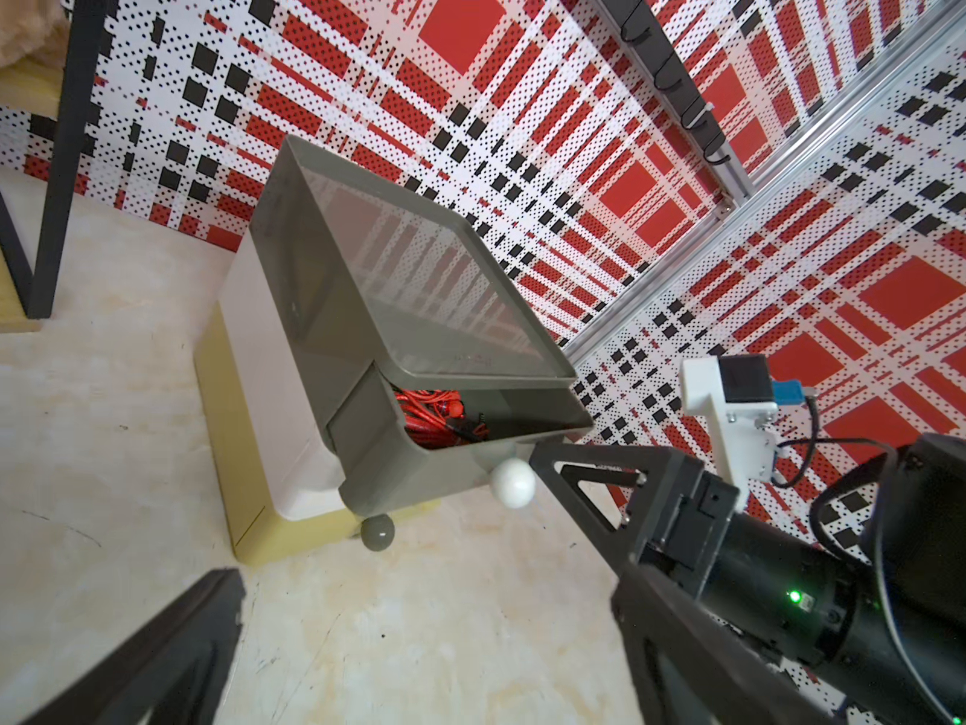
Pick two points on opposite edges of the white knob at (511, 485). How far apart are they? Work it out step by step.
Real span ≈ 2.6 cm
Edges: (498, 499), (530, 467)
Span in the image = √((530 − 498)² + (499 − 467)²) = 45 px
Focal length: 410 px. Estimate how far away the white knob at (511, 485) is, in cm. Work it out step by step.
Depth = focal length × real span / span in the image = 410 × 2.6 / 45 = 23.7 cm
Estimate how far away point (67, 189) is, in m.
0.251
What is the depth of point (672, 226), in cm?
72.3
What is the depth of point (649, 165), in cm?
61.7
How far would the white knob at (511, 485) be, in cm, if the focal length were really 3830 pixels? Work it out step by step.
Depth = focal length × real span / span in the image = 3830 × 2.6 / 45 = 221.3 cm
